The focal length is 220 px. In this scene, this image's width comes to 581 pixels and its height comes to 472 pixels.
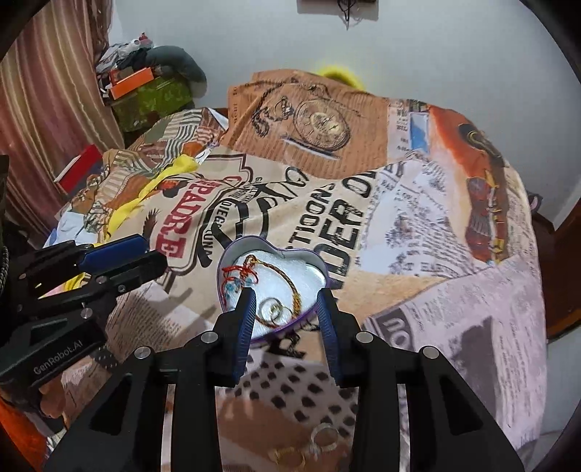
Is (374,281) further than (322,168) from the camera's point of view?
No

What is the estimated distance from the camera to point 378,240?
0.23 metres

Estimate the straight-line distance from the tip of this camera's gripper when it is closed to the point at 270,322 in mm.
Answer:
53

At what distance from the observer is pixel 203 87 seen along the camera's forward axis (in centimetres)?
124.3

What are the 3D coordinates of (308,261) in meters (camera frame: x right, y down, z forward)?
(0.023, 0.019, 0.198)

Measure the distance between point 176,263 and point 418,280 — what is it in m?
0.26

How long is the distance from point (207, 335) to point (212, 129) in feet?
2.84

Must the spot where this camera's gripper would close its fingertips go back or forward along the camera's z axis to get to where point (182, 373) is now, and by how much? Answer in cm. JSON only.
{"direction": "back", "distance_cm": 7.3}

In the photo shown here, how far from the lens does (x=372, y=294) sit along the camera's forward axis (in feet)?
0.62

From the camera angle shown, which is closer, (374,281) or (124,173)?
(374,281)

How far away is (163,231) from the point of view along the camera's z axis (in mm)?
241

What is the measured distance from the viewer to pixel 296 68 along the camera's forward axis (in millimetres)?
986

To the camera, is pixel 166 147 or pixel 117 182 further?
pixel 166 147

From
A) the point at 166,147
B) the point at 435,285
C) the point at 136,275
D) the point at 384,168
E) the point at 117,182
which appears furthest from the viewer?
the point at 166,147

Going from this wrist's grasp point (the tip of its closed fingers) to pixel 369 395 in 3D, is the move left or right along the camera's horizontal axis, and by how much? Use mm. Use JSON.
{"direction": "right", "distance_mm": 23}

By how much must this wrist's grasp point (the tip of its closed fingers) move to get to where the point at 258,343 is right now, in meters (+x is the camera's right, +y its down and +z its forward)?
(-0.023, 0.055, 0.054)

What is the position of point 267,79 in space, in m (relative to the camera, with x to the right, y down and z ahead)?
(-0.038, -0.380, 0.431)

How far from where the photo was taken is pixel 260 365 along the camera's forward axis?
16.7cm

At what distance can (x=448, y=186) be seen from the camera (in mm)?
276

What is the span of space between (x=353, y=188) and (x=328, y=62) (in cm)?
109.9

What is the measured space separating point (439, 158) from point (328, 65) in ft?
3.12

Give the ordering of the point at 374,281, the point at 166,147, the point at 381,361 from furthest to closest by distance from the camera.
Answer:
the point at 166,147 → the point at 374,281 → the point at 381,361

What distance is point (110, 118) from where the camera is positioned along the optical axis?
105.6cm

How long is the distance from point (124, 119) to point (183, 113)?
2.581ft

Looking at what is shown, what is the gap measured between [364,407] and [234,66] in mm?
1557

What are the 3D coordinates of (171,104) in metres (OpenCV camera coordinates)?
(-0.741, -0.898, 1.155)

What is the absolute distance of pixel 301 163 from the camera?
397 mm
